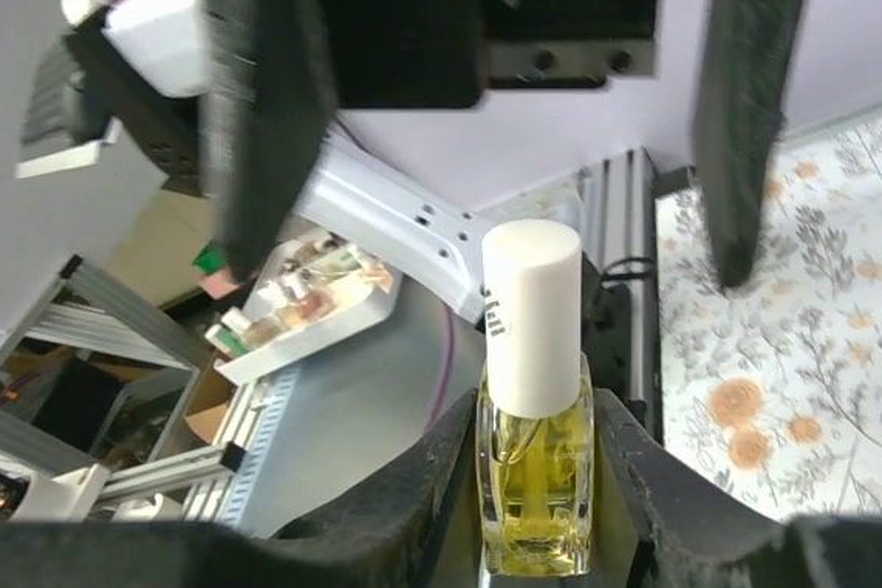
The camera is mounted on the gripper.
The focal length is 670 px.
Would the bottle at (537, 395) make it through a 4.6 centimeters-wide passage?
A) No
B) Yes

B) Yes

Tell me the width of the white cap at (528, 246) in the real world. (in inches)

0.6 inches

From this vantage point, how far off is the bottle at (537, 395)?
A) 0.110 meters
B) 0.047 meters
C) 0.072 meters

A) 0.110 meters

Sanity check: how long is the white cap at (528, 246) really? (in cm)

3.2 centimeters

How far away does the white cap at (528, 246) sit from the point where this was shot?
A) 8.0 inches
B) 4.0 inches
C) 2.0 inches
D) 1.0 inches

B) 4.0 inches

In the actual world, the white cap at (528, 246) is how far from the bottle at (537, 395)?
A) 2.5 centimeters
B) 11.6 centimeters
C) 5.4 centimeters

A) 2.5 centimeters

